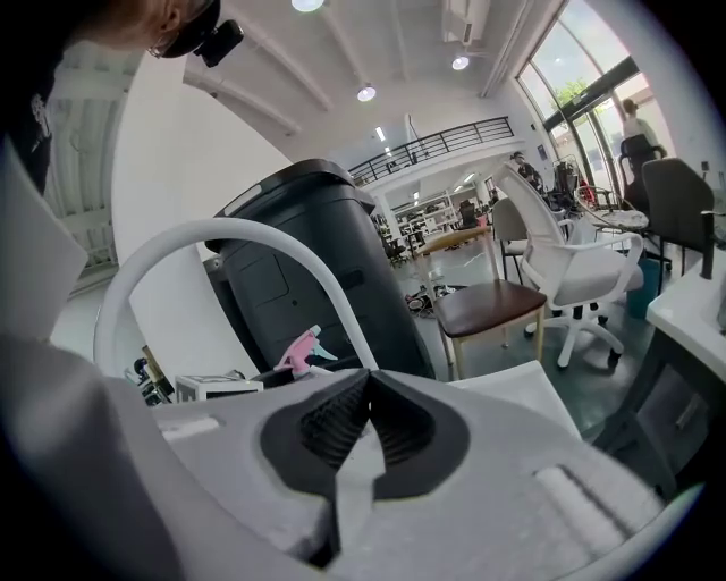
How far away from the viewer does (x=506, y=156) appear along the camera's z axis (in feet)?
12.291

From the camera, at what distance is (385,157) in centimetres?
486.8

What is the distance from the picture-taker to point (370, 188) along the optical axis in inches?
198.89

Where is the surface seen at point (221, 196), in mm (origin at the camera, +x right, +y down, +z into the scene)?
(-1471, -913, 1328)

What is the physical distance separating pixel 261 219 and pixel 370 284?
35.8 cm

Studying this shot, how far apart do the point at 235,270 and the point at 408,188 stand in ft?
19.717

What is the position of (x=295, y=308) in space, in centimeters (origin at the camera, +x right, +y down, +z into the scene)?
(-20.3, 6.2, 47.1)

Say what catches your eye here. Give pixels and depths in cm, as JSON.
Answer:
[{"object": "bottle", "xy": [298, 350], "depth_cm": 25.3}]

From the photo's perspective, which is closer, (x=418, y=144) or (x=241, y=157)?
(x=241, y=157)

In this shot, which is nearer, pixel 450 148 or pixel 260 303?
pixel 260 303

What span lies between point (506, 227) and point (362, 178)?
5.489 m

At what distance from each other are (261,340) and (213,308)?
188mm

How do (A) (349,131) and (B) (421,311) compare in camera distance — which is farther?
(A) (349,131)

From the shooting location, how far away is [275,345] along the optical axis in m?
0.510

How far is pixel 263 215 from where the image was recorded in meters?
0.417

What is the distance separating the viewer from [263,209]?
0.407 meters

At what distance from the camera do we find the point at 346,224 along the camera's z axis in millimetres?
443

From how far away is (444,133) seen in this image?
12.977 feet
